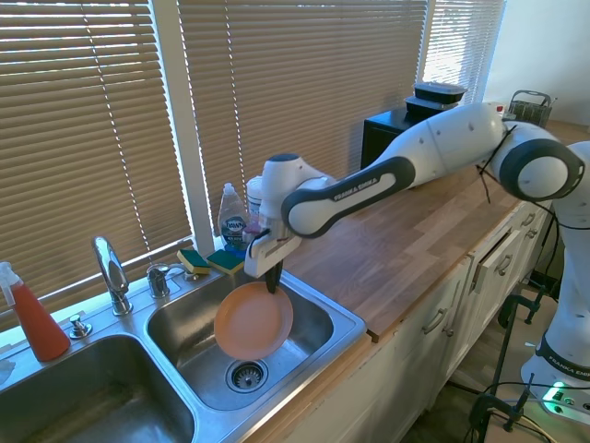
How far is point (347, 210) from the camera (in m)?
0.682
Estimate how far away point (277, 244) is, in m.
0.853
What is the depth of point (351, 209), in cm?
68.0
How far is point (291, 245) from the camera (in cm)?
91.3
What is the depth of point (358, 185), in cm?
66.3
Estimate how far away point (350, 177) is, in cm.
67.2
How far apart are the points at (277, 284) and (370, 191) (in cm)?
38.3
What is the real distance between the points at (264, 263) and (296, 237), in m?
0.139
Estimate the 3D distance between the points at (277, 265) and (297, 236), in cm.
8.8
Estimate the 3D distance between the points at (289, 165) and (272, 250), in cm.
20.0
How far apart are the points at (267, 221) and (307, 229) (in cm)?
14.6
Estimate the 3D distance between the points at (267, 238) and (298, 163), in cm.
17.7
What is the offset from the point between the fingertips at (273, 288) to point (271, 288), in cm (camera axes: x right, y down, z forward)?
-0.4, -0.2, -0.9
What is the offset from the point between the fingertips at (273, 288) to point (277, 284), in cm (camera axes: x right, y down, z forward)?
1.0, -1.1, -1.2
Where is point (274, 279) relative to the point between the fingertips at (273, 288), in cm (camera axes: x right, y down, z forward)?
0.4, -2.9, -3.3
